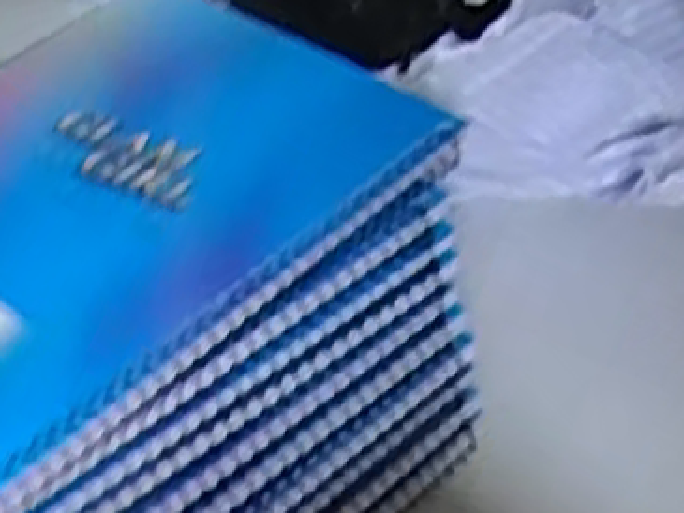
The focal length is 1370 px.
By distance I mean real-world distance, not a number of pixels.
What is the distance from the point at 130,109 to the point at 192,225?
0.200ft

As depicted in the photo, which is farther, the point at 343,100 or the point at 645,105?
the point at 645,105

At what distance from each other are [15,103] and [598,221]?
228 mm

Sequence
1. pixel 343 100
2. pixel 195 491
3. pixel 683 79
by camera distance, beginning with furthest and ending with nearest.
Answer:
pixel 683 79 > pixel 343 100 > pixel 195 491

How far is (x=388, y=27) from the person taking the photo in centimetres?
57.2

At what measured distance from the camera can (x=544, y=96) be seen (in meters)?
0.504

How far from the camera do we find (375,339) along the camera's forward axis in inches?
16.10

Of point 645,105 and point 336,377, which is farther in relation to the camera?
point 645,105

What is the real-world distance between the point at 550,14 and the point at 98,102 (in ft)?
0.552

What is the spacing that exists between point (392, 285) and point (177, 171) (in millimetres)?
72

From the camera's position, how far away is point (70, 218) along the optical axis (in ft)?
1.297

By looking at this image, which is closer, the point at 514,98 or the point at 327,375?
the point at 327,375

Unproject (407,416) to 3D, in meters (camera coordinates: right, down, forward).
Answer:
(0.020, 0.050, 0.429)

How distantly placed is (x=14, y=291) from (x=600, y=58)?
0.235m

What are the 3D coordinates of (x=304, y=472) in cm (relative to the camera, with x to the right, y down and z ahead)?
(-1.1, 6.4, 40.5)

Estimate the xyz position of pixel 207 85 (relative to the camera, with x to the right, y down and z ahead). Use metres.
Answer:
(-0.043, -0.054, 0.430)

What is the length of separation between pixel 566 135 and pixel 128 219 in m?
0.194

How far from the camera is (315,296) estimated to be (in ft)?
1.255

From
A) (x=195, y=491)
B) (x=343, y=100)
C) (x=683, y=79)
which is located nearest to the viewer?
(x=195, y=491)

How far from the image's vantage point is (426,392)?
43.1 cm

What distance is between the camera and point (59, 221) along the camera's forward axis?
394 millimetres

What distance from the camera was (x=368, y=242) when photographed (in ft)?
1.281

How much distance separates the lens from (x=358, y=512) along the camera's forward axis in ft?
1.396
